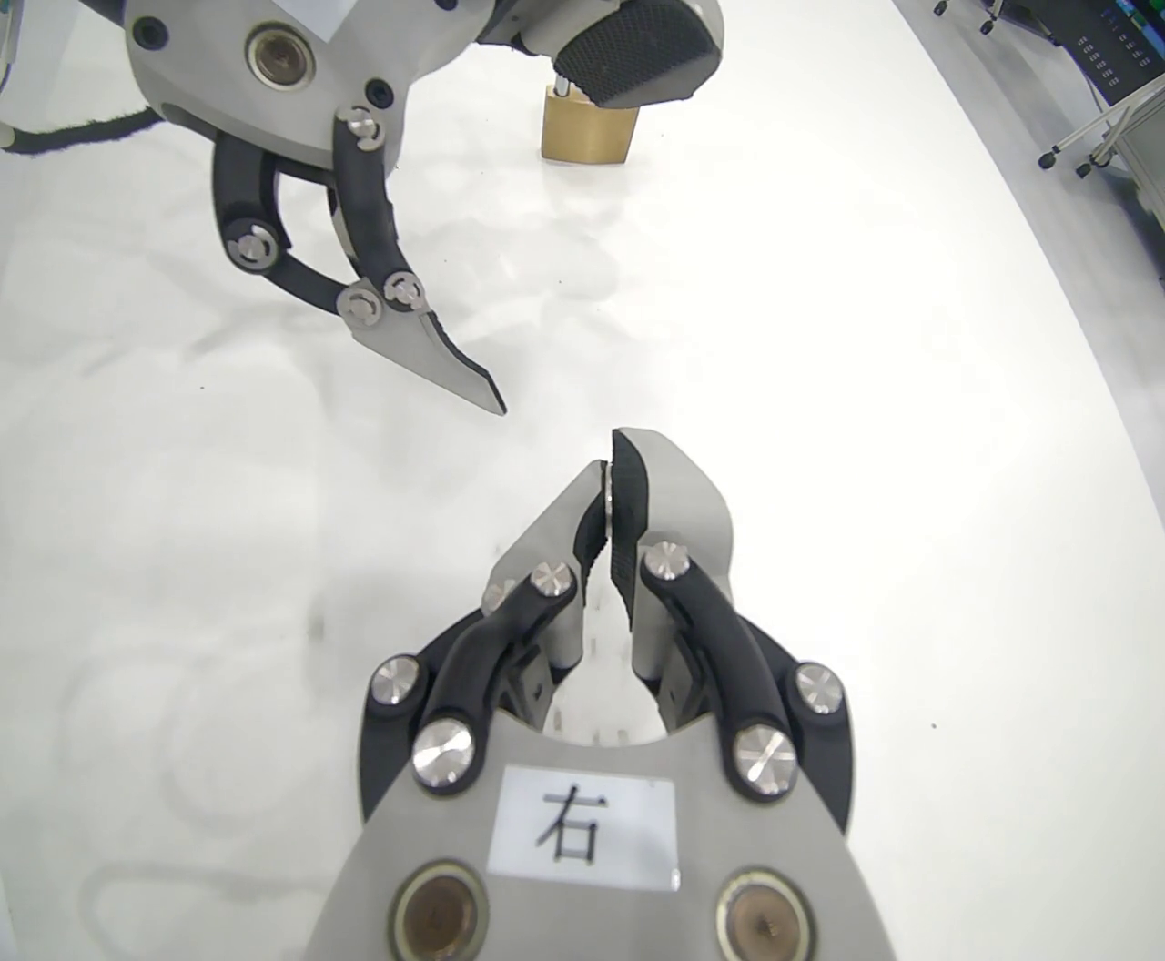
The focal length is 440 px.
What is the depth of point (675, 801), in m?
0.052
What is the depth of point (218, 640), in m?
0.136
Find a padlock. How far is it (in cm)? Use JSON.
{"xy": [587, 133], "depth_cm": 20.8}
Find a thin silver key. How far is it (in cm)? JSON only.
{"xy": [605, 500], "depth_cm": 10.6}
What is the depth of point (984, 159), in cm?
30.3
